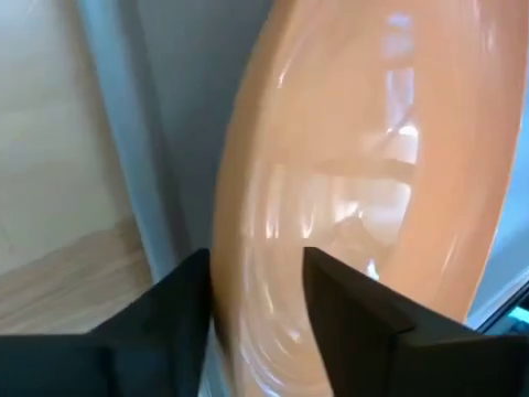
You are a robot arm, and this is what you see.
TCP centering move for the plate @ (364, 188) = Right: 50 millimetres; up: 9 millimetres
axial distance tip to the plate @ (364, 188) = 49 millimetres
